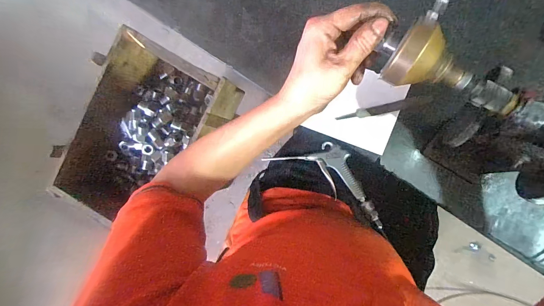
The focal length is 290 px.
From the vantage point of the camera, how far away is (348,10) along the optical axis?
0.847 ft

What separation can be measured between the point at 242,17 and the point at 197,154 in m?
0.249

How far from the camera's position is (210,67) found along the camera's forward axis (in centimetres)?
114.5

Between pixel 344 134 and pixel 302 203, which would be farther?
pixel 302 203

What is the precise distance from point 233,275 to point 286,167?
1.134ft

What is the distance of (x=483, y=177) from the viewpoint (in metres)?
0.410

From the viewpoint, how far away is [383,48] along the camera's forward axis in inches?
10.50

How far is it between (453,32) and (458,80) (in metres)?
0.214

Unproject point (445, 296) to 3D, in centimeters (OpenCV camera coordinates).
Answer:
(57.2, 47.5, 96.0)

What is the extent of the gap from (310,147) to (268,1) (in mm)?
271

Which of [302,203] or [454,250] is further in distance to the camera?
[454,250]

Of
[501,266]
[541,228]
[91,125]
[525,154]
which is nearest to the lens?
[525,154]

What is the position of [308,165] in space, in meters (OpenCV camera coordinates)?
(0.071, 0.025, 0.567)

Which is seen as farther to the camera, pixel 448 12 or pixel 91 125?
pixel 91 125

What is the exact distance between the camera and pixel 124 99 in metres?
0.643

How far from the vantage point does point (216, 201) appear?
1047 mm

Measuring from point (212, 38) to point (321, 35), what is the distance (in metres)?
0.255

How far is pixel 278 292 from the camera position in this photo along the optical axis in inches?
8.62

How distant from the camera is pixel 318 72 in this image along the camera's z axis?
26.2 centimetres

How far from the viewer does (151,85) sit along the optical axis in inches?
27.20

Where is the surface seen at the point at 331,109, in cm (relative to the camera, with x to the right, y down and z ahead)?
(8.9, -6.5, 43.5)

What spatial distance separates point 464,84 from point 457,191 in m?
0.218

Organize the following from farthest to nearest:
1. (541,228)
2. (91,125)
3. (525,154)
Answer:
(91,125)
(541,228)
(525,154)
